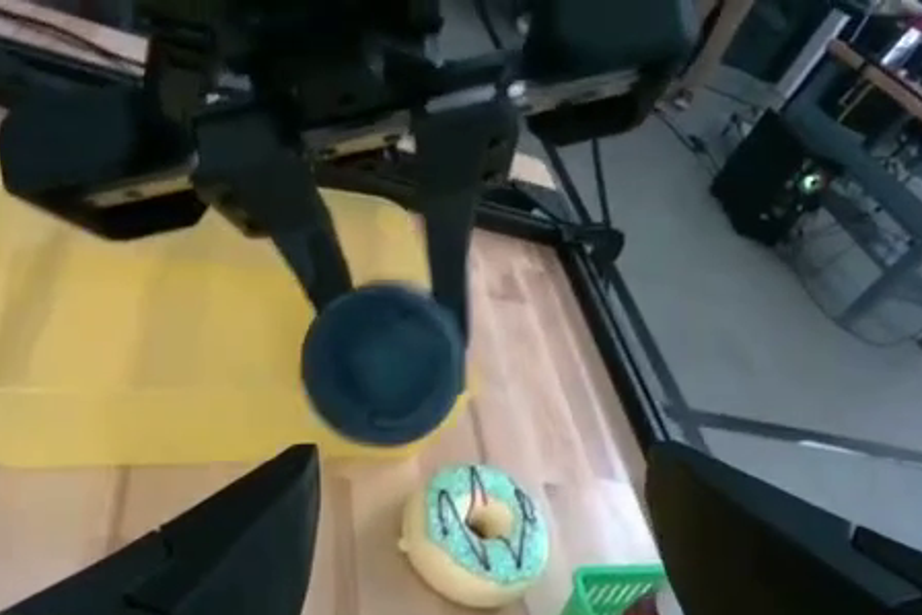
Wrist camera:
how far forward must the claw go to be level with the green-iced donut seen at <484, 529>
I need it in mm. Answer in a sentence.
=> Along the gripper's pointing direction, the green-iced donut seen at <484, 529> lies ahead of the fingertips by 222 mm.
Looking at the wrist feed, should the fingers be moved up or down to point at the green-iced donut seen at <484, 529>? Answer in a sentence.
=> To point right at the green-iced donut seen at <484, 529>, the image-frame shift for the gripper is down.
